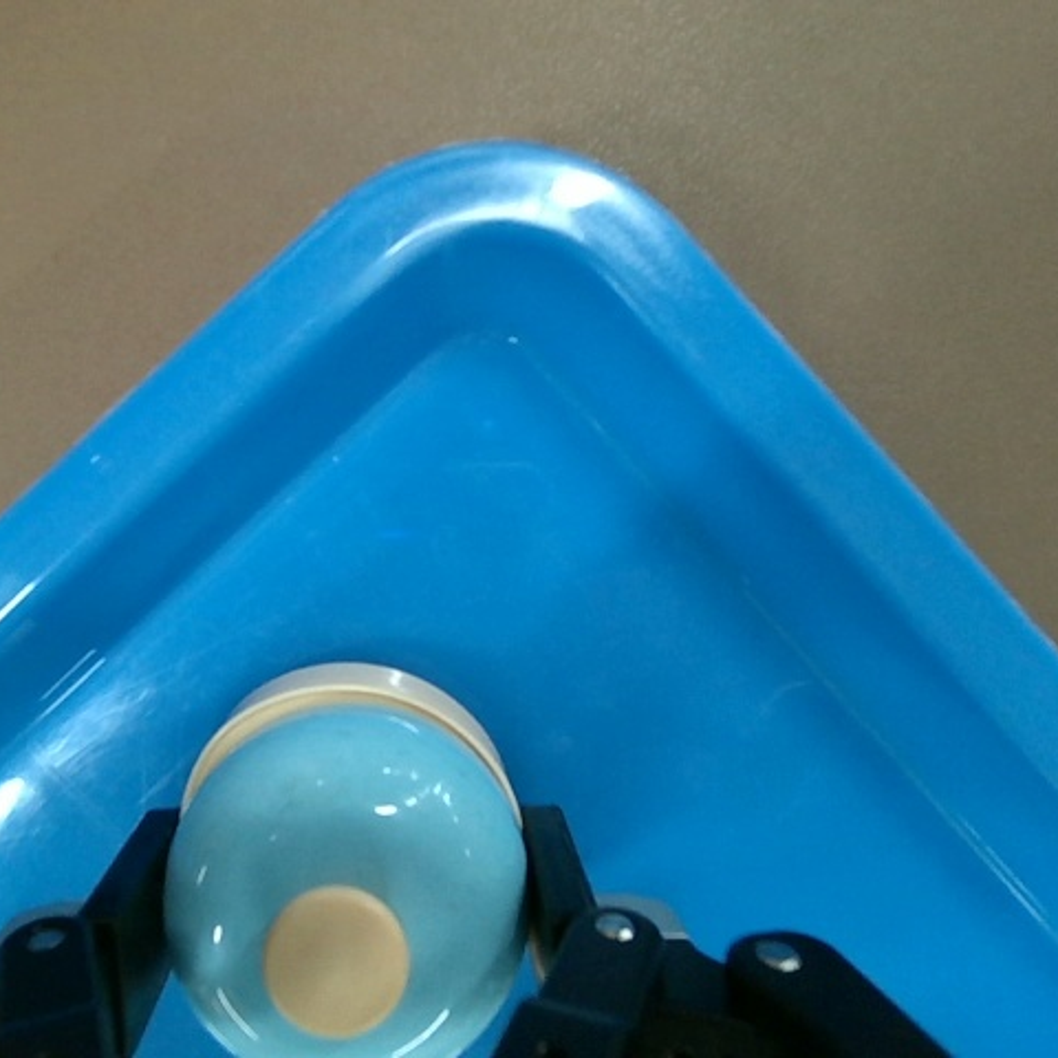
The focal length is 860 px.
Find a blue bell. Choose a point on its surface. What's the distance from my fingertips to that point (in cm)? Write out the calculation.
Where the fingertips would meet: at (352, 843), depth: about 16.4 cm
Blue bell: at (347, 849), depth: about 12.0 cm
Forward = object depth - fingertip depth = 12.0 - 16.4 = -4.4 cm
Right of the fingertips: about 0.2 cm
Down from the fingertips: about -1.5 cm
Total distance = sqrt(forward^2 + right^2 + down^2) = sqrt((-4.4)^2 + 0.2^2 + (-1.5)^2) = 4.7 cm
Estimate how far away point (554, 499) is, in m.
0.160
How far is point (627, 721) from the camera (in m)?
0.162
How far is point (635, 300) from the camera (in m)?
0.131
